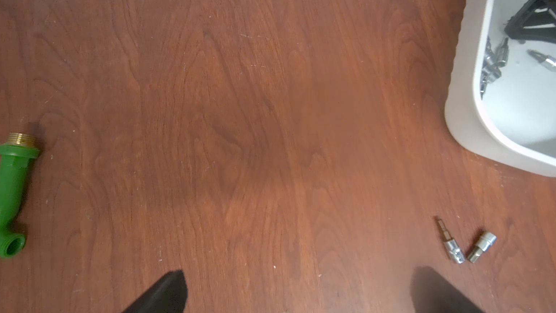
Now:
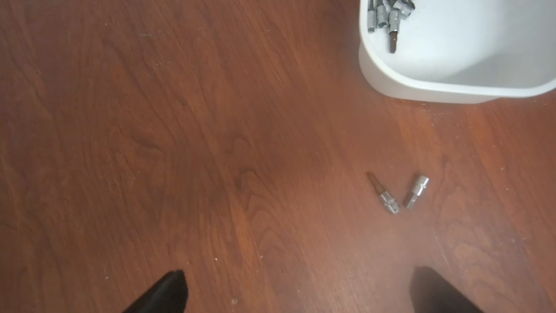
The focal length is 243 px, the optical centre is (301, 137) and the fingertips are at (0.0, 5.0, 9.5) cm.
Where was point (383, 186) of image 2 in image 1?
[450, 234]
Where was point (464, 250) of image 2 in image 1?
out of view
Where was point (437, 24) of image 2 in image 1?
[518, 94]
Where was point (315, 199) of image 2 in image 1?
[381, 230]
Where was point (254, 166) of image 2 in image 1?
[327, 184]
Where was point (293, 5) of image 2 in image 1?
[388, 45]
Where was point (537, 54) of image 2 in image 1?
out of view
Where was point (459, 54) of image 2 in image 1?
[537, 127]
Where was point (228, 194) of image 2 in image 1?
[298, 205]
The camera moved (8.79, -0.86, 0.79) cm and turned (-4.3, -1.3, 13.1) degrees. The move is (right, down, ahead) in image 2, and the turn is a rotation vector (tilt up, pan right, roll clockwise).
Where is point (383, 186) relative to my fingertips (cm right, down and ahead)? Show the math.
In image 1: (450, 234)
Lens distortion: small
Without the rotation = (450, 234) rotated by (4.3, 1.3, -13.1) degrees = (470, 179)
Parallax in x = 470 - 383 = 87 px
Pixels from centre = 470 - 301 = 169 px
Depth = (focal length × move right - pixels from centre × move ahead) / parallax = (243 × 8.79 - 169 × 0.79) / 87 = (2135.97 - 133.51) / 87 = 2002.46 / 87 = 23.0 cm
Right of the camera ≈ 7.8 cm
Down from the camera ≈ 4.4 cm
Offset = (right, down, depth) - fingertips = (7.8, 4.4, 23.0) - (0.0, 5.0, 9.5) = (7.8, -0.6, 13.5) cm
Between the fingers? no
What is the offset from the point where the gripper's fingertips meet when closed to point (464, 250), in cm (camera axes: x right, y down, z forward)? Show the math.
In image 1: out of view, so can't triangulate
Estimated depth ≈ 22.7 cm
Right of the camera ≈ 15.3 cm
Down from the camera ≈ 9.9 cm
Offset = (right, down, depth) - fingertips = (15.3, 9.9, 22.7) - (0.0, 5.0, 9.5) = (15.3, 4.9, 13.2) cm
Between the fingers? no
